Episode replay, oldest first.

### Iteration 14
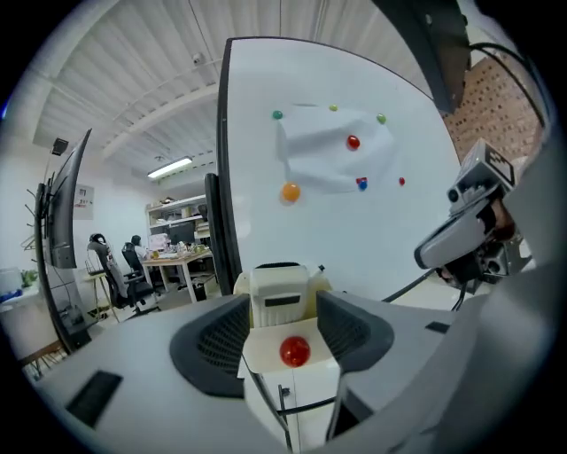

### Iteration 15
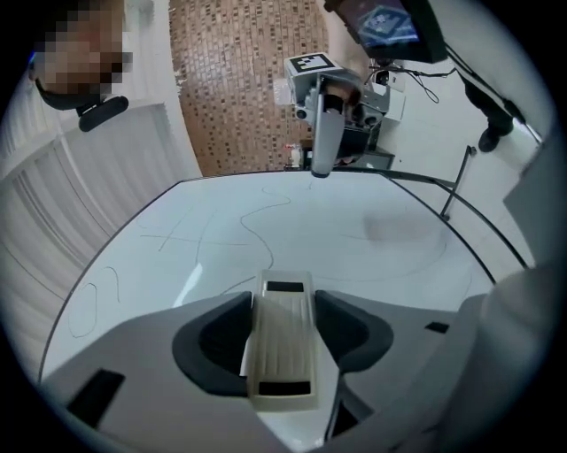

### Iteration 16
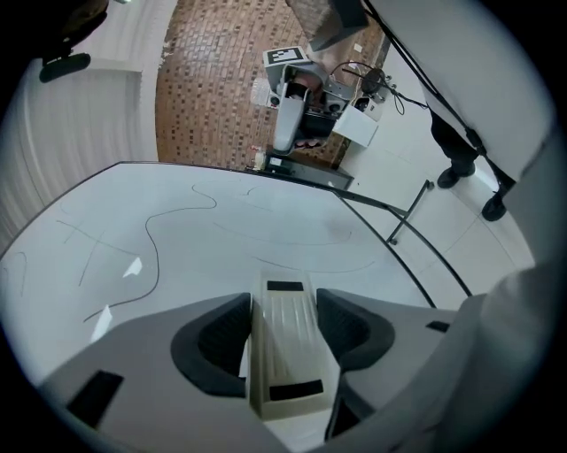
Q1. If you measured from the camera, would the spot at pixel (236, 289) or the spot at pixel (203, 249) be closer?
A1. spot at pixel (236, 289)

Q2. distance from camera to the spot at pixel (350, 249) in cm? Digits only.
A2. 23.3

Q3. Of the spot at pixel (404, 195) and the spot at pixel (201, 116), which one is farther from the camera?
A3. spot at pixel (201, 116)

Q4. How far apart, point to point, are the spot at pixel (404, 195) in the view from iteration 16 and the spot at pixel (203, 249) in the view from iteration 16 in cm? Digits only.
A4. 145.6

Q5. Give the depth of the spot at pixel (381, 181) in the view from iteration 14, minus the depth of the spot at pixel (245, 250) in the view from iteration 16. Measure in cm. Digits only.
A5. 8.3

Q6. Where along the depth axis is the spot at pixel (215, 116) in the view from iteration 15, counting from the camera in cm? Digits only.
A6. 134.9

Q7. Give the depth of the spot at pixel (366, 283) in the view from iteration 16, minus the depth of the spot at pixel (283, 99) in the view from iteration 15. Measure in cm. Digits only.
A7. -87.7

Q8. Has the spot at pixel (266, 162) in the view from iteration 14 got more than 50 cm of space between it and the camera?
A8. No

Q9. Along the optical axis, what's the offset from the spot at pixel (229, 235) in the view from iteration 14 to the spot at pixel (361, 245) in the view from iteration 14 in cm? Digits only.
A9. 4.0

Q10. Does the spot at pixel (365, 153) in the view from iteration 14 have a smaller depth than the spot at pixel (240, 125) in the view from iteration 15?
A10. Yes

